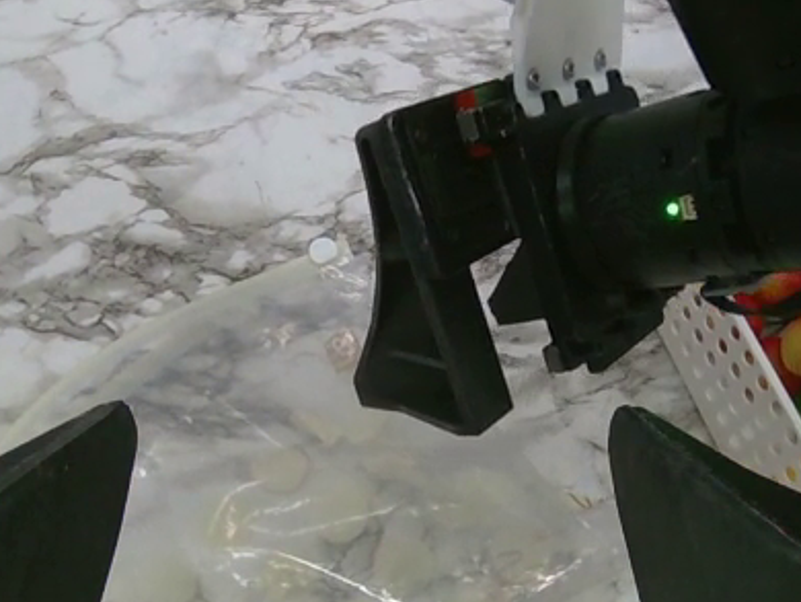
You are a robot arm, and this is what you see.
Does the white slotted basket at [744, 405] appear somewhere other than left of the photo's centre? yes
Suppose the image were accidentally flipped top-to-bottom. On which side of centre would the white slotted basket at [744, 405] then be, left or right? right
